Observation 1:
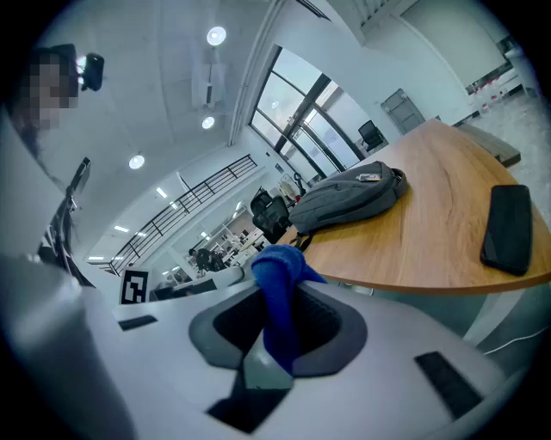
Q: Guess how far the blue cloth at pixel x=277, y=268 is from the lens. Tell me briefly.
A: 0.10 metres.
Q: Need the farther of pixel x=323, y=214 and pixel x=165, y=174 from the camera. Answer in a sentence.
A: Pixel x=165, y=174 is deeper.
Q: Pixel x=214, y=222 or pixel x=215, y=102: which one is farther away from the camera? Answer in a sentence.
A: That would be pixel x=214, y=222.
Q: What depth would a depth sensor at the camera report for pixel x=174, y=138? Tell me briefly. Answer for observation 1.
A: Somewhere near 3.87 metres.
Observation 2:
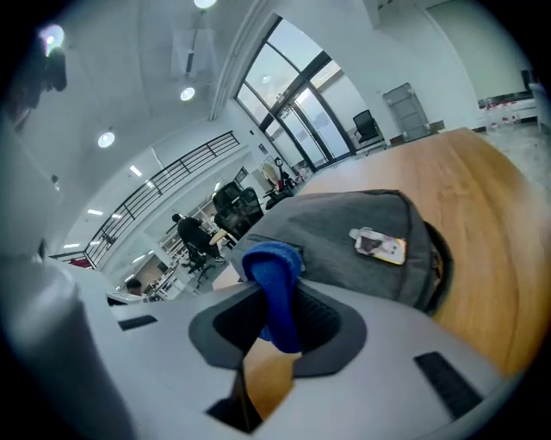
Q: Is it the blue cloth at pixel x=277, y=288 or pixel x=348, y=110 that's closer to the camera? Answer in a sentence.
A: The blue cloth at pixel x=277, y=288 is nearer the lens.
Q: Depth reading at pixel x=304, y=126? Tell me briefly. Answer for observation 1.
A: 3.95 metres or so.
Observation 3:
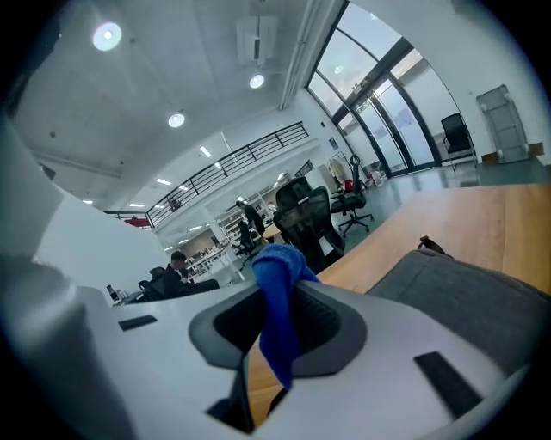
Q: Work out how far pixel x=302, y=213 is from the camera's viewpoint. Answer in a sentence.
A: It's about 1.01 metres away.
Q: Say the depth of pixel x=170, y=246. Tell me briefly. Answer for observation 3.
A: Looks like 4.75 metres.
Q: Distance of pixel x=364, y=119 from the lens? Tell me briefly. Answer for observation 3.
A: Looks like 2.90 metres.
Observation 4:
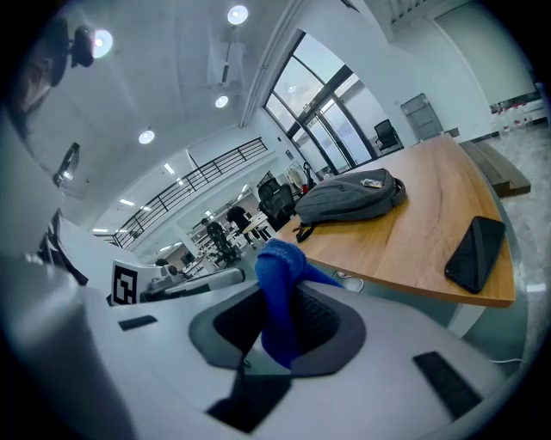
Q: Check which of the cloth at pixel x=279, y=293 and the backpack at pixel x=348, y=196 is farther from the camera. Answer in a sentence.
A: The backpack, it's more distant.
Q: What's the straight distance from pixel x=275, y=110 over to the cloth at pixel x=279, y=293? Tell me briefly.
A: Just about 6.37 metres.
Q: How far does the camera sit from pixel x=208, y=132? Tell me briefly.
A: Roughly 4.69 metres.
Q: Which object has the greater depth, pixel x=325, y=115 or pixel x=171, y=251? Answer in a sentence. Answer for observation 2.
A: It's pixel x=171, y=251.
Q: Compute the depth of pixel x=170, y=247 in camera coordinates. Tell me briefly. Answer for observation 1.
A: Roughly 3.93 metres.
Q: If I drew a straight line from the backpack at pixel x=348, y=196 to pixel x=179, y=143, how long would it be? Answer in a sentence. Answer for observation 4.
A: It's about 6.23 metres.
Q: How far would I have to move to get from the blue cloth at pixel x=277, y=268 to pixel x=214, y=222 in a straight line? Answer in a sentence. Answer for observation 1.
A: I get 5.80 metres.
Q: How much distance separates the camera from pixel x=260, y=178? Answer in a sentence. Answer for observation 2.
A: The depth is 5.74 metres.
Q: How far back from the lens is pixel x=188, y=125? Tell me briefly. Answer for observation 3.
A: 3.69 metres from the camera.
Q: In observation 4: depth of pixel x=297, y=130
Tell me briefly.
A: Around 4.63 metres.
